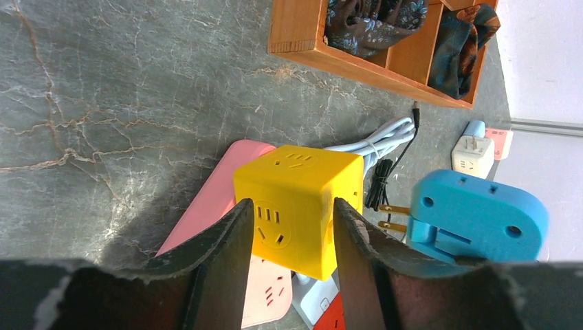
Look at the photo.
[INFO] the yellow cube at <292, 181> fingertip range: 12 millimeters
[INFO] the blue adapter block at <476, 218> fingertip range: 84 millimeters
